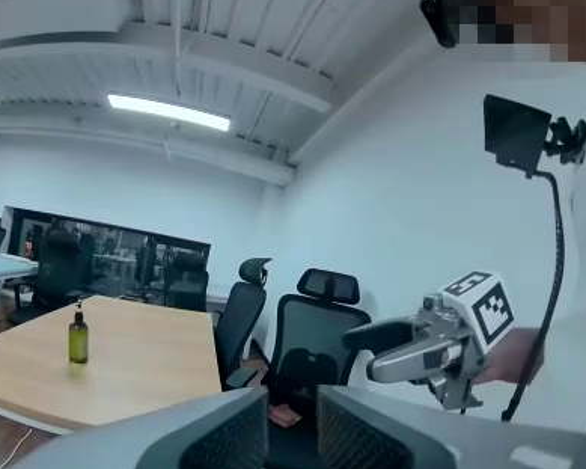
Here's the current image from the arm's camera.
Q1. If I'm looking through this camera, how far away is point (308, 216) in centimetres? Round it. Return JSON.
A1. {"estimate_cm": 188}

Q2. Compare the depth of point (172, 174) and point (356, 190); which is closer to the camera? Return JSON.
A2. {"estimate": "point (356, 190)"}

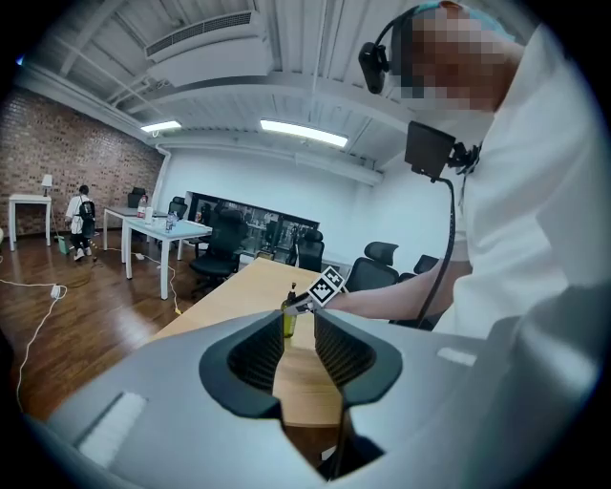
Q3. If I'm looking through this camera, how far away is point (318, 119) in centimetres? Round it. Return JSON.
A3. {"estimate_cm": 157}

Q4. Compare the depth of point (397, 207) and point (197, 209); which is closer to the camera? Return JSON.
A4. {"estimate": "point (397, 207)"}

